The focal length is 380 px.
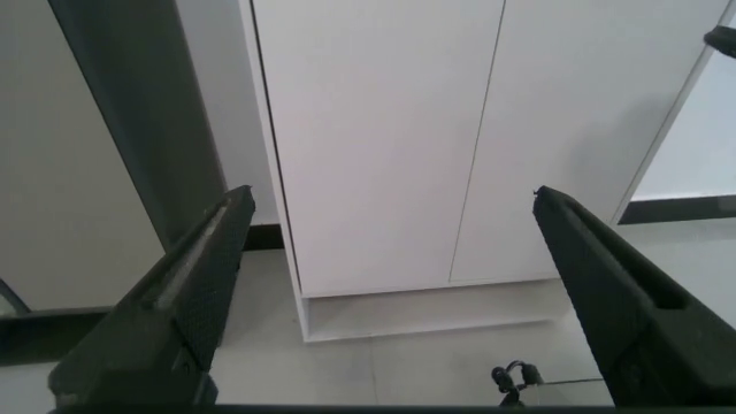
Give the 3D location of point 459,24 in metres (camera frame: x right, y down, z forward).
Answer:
(0.100, -0.205, 0.407)

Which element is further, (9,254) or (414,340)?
(414,340)

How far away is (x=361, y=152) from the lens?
1.620 feet

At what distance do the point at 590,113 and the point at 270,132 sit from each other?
42.2 cm

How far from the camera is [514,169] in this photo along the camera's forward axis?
0.545 metres

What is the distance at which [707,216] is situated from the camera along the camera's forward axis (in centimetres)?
100.2

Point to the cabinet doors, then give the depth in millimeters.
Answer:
(461,137), 501 millimeters

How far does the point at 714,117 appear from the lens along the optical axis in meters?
0.811

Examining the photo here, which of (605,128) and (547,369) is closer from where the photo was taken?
(605,128)

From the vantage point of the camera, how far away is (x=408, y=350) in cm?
77.7

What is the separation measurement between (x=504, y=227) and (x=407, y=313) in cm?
30.4

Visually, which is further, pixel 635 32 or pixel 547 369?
pixel 547 369

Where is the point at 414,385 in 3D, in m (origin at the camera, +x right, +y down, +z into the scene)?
(0.091, 0.340, 0.728)

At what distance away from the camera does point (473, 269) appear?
68.8 cm

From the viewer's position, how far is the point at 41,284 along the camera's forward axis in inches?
22.35

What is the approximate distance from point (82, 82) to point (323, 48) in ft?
0.871

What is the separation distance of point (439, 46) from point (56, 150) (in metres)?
0.470

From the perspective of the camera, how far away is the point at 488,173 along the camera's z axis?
0.544m
